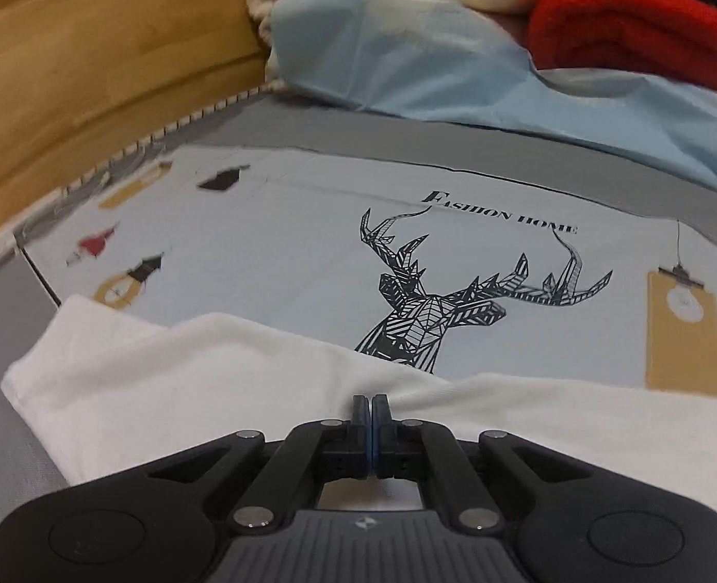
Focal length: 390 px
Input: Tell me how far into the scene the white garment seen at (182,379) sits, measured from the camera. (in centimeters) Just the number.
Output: 19.9
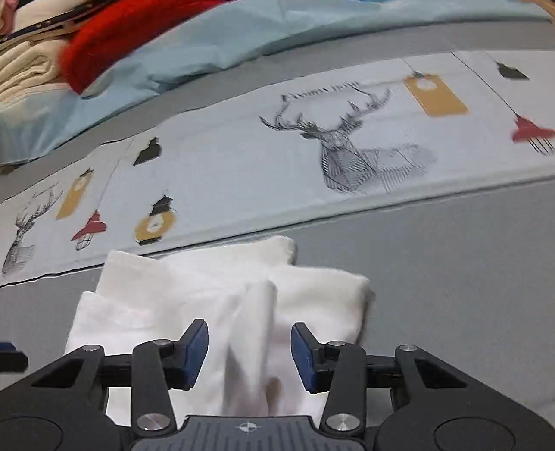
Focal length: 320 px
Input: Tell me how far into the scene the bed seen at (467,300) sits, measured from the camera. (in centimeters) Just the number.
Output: 21.4
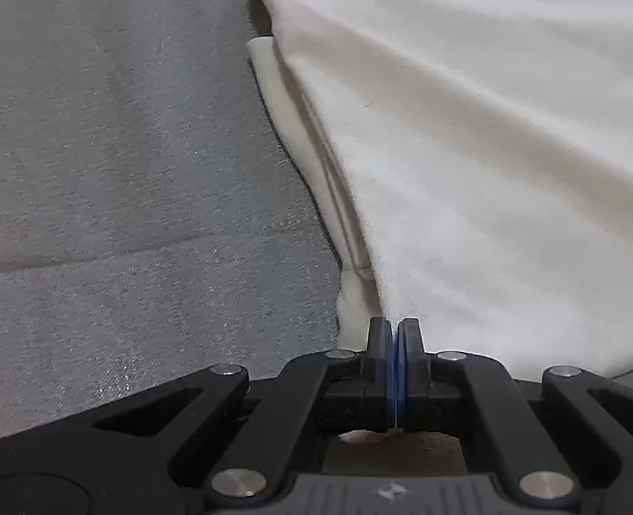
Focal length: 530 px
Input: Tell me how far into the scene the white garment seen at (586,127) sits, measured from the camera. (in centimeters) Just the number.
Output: 24.5
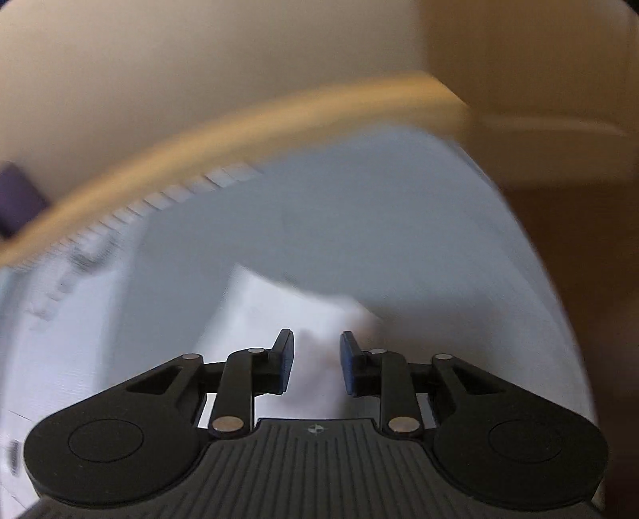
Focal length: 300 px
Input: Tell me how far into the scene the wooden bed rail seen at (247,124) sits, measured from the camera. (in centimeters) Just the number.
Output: 34.8
